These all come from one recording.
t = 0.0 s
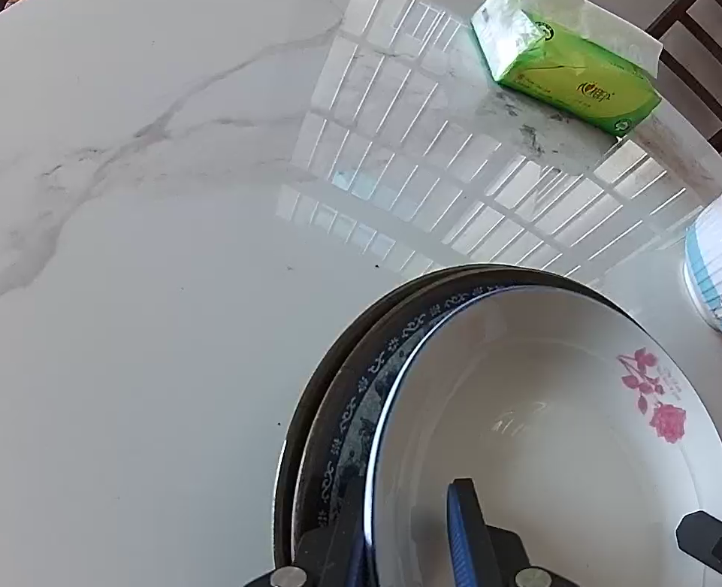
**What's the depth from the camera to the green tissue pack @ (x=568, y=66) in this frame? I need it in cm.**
26.8cm

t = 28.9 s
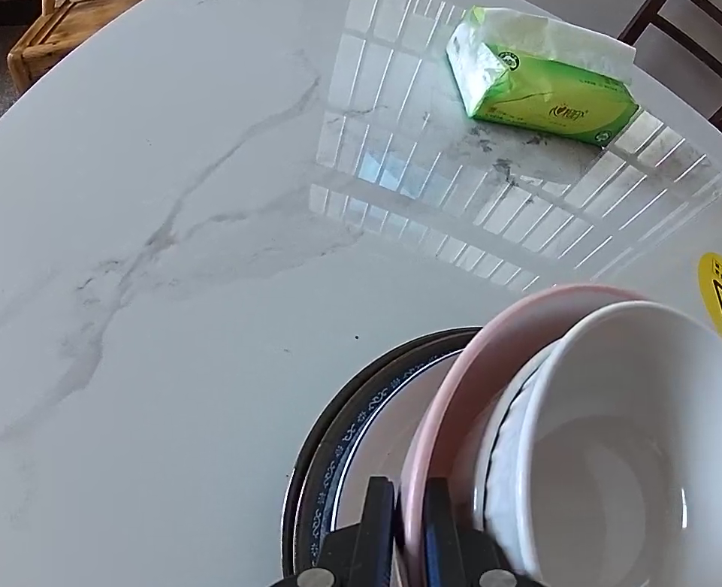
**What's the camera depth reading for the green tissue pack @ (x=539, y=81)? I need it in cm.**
28.9cm

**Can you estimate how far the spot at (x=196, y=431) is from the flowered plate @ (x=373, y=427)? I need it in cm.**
8.6cm

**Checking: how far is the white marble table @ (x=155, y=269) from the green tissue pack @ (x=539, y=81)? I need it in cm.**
27.6cm

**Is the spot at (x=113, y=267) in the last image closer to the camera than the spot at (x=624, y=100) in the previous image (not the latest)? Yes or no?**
Yes

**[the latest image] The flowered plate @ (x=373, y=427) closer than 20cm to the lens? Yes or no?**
Yes

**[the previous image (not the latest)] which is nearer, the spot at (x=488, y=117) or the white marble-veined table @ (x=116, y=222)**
The white marble-veined table @ (x=116, y=222)

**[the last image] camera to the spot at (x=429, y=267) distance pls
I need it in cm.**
25.5cm

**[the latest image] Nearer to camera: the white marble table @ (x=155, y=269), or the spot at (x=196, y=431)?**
The spot at (x=196, y=431)

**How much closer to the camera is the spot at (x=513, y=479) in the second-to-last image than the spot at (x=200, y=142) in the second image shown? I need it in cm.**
12.9cm

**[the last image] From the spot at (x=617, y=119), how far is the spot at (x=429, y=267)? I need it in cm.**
21.6cm

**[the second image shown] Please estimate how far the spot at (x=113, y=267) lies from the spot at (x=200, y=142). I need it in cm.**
9.7cm

